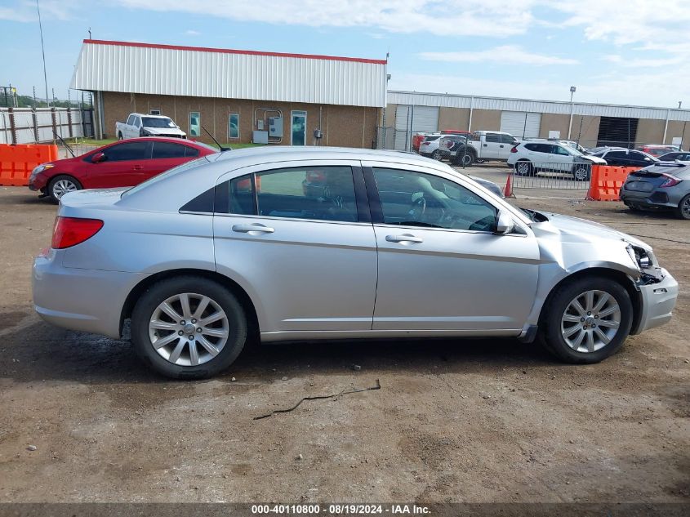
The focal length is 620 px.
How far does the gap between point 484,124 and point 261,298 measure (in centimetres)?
4485

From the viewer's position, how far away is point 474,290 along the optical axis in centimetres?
485

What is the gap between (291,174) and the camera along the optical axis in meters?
4.75

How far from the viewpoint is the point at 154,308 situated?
445 cm

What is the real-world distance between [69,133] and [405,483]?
35.4 metres

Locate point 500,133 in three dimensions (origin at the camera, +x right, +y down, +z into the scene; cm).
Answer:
(826, -665, 3309)

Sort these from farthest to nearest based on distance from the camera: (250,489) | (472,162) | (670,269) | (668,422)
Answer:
1. (472,162)
2. (670,269)
3. (668,422)
4. (250,489)

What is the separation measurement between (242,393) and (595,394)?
2610 millimetres

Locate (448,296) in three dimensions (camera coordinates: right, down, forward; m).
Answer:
(0.81, 0.29, 4.83)

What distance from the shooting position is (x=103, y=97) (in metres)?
38.0

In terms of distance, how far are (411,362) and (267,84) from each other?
1414 inches

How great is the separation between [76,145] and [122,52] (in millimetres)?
10768

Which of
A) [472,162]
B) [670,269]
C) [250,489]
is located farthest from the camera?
[472,162]

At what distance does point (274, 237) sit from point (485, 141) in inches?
1169

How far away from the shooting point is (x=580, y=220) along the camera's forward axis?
6.03m

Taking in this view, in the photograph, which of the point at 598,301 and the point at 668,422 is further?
the point at 598,301

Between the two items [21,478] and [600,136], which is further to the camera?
[600,136]

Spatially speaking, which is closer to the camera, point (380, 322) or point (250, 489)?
point (250, 489)

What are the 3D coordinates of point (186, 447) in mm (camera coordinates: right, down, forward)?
(-938, 1121, 3678)

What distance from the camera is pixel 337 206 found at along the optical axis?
4.71 meters

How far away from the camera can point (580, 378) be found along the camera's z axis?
492cm

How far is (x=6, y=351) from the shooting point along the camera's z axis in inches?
200

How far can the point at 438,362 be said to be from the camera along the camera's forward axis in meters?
5.16
